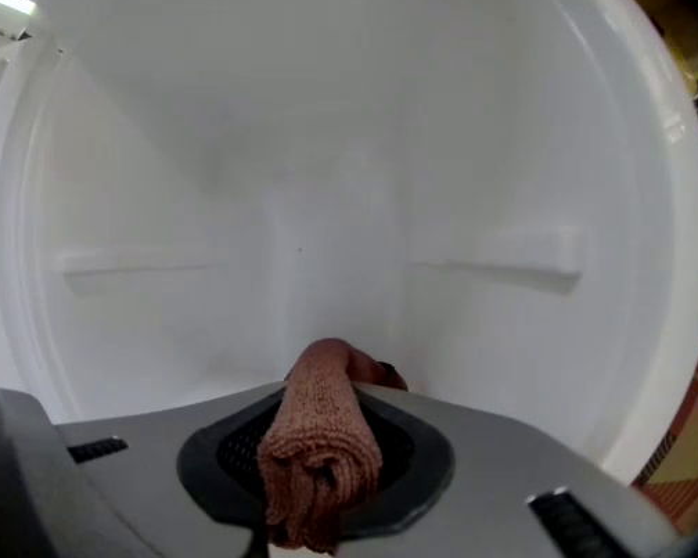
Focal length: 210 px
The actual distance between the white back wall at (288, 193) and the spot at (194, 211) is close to 4 inches.
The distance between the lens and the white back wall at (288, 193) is 7 inches.
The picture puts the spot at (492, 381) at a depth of 7 inches.
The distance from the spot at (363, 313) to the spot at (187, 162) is 9 inches.
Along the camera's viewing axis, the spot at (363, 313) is 8 inches out.
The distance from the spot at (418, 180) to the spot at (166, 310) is 10 inches.
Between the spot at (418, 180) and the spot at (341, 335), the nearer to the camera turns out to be the spot at (418, 180).
